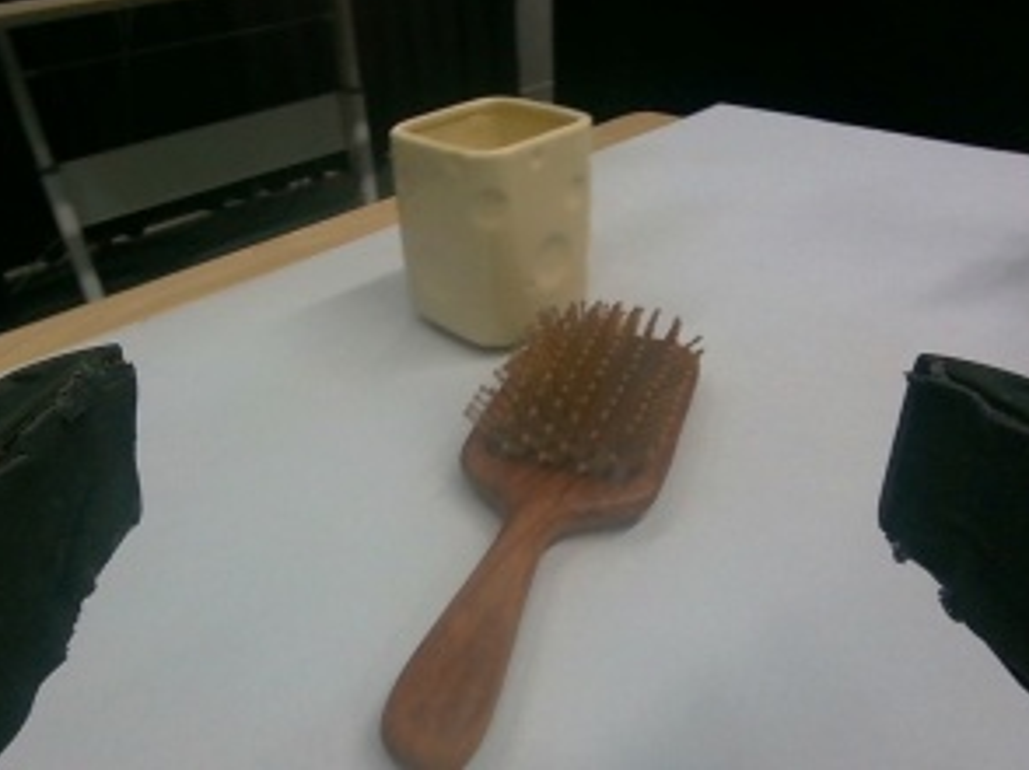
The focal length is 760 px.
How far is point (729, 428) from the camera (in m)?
0.341
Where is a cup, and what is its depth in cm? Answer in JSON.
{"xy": [491, 155], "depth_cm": 35.1}
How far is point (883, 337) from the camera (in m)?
0.390
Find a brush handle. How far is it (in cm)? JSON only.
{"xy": [446, 694], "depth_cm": 22.4}
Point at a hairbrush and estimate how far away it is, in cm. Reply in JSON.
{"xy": [579, 418], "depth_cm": 30.9}
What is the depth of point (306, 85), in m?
2.019
